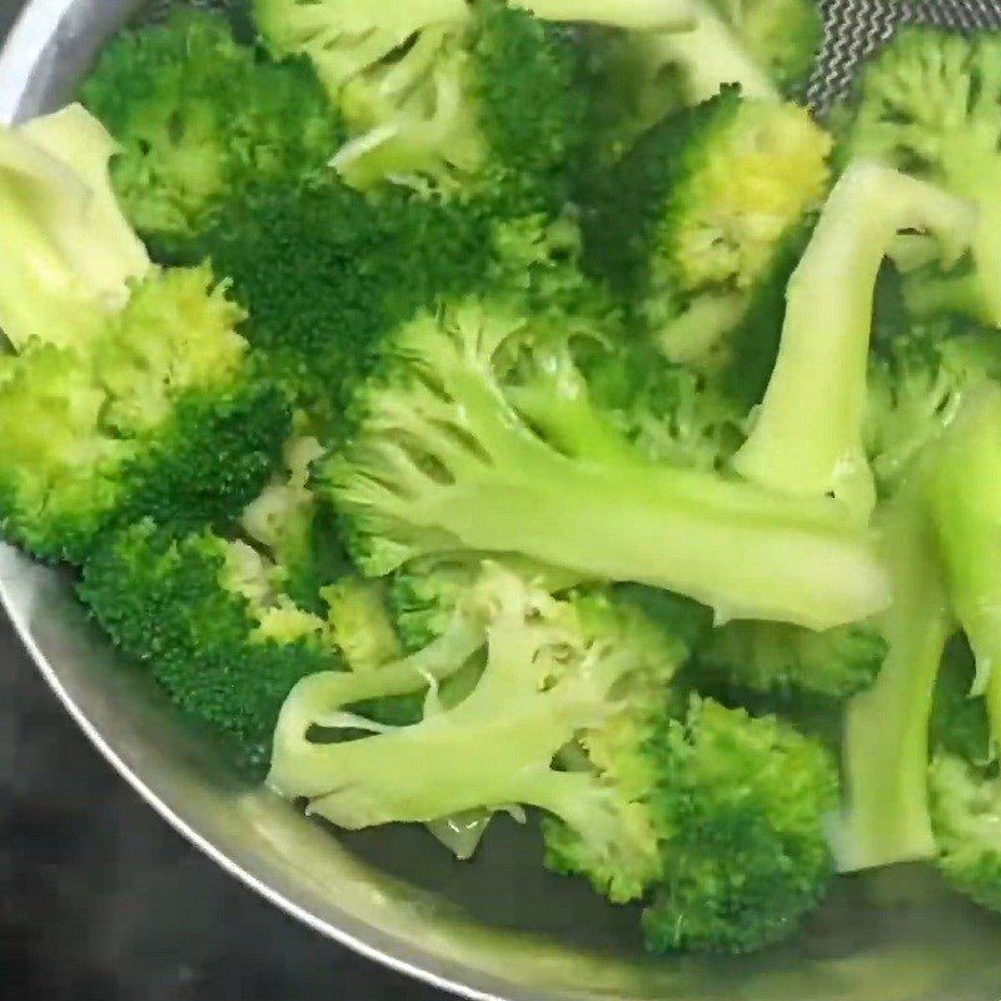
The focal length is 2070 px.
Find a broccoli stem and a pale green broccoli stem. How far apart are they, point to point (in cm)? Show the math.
Broccoli stem: at (678, 539), depth ≈ 32.2 cm
Pale green broccoli stem: at (897, 710), depth ≈ 34.8 cm
Offset in the image plane ≈ 4.9 cm
Depth offset = 34.8 - 32.2 = 2.6 cm
Total distance = √(offset in the image plane² + depth offset²) = √(4.9² + 2.6²) = 5.5 cm
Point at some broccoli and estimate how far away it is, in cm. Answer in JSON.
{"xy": [562, 499], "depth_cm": 32.5}
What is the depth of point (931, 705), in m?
0.353
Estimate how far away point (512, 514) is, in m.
0.327
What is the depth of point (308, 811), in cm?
33.8
